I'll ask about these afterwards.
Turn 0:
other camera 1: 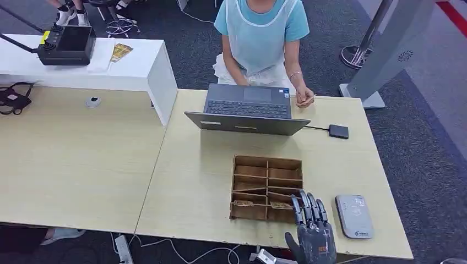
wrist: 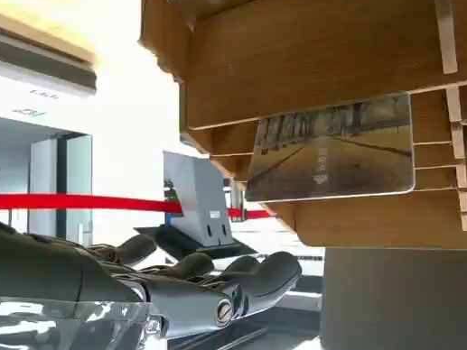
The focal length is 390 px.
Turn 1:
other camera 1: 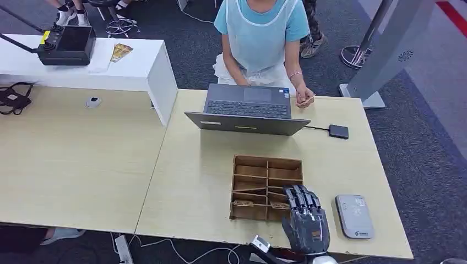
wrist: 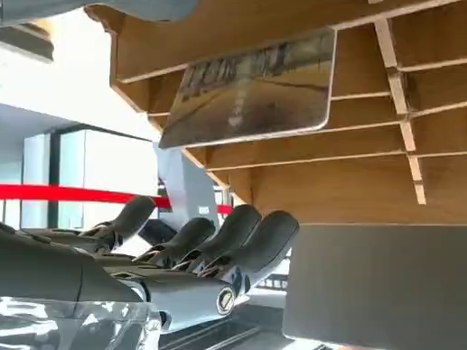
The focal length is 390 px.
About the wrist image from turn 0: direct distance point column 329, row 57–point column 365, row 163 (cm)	4.4
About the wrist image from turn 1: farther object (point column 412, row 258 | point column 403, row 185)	point column 412, row 258
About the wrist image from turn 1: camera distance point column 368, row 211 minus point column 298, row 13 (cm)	10.1
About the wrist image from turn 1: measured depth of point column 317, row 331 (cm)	30.2
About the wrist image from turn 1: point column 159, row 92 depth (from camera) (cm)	17.5
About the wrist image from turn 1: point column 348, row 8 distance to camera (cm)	11.6
